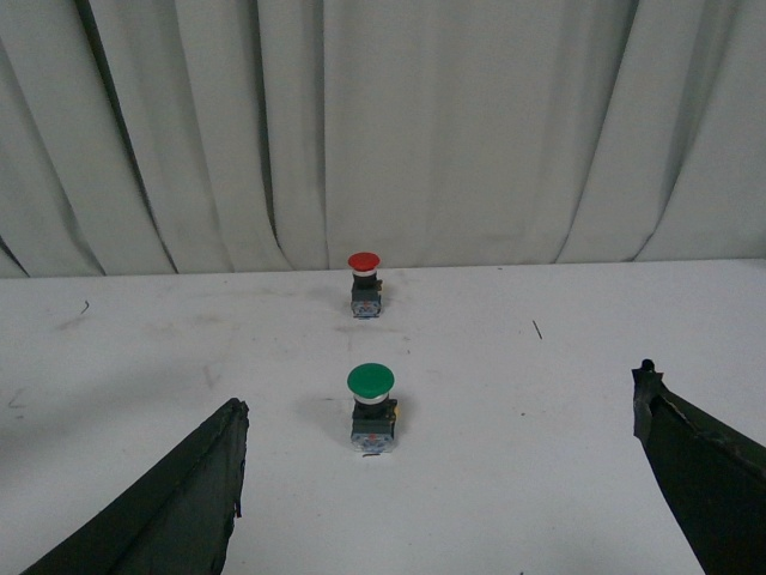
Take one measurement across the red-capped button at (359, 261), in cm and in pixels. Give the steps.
True size ≈ 3.7 cm
Opposite edges: (348, 261), (380, 261)
Size in the image = 380 − 348 = 32 px
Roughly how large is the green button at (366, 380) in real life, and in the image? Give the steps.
True size ≈ 3.8 cm
Opposite edges: (347, 380), (394, 380)
Size in the image = 394 − 347 = 47 px
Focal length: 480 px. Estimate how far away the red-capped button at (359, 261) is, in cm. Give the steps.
Distance from the camera = focal length × true size / size in the image = 480 × 3.7 / 32 = 55.5 cm
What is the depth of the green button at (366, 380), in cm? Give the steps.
Distance from the camera = focal length × true size / size in the image = 480 × 3.8 / 47 = 38.8 cm
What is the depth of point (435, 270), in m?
0.704
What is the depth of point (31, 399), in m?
0.493
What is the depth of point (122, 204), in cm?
64.3
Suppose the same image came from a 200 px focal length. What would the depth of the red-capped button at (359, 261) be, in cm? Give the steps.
Distance from the camera = focal length × true size / size in the image = 200 × 3.7 / 32 = 23.1 cm
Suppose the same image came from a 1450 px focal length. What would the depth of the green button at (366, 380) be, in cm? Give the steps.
Distance from the camera = focal length × true size / size in the image = 1450 × 3.8 / 47 = 117.2 cm
